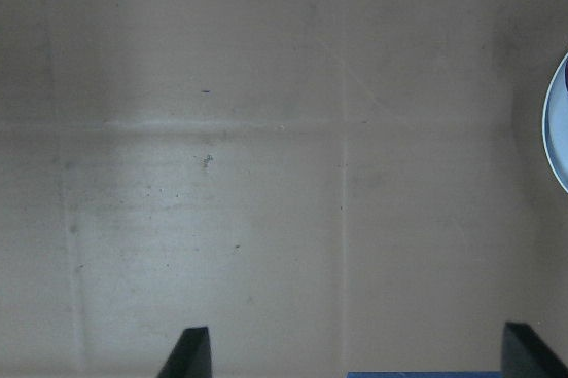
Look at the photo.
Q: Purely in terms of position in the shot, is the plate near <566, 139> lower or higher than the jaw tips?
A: The plate near <566, 139> is higher in the shot.
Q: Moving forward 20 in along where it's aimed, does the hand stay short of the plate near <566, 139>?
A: nope
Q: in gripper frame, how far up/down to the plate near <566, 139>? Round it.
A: Go 0.05 m up.
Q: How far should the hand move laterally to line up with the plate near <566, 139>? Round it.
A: Should be 0.20 m to the right.
